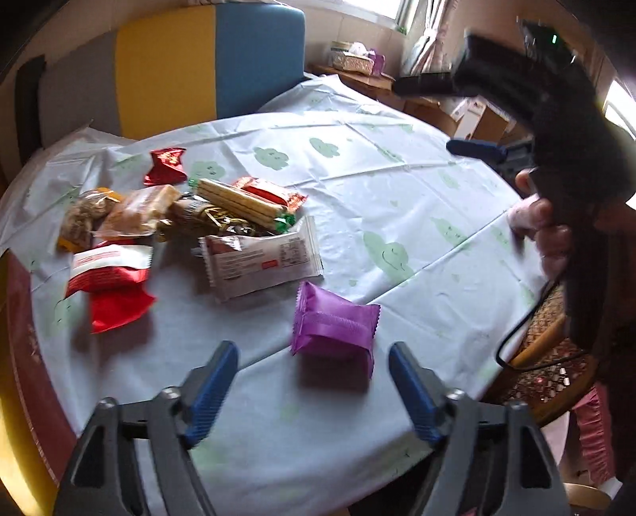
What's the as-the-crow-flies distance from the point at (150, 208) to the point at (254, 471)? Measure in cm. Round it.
22 cm
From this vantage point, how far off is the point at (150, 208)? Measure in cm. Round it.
18 cm
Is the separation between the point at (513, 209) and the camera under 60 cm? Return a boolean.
true
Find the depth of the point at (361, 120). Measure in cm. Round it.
46 cm
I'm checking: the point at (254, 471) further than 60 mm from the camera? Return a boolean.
true
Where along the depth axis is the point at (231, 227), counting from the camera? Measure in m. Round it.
0.18 m
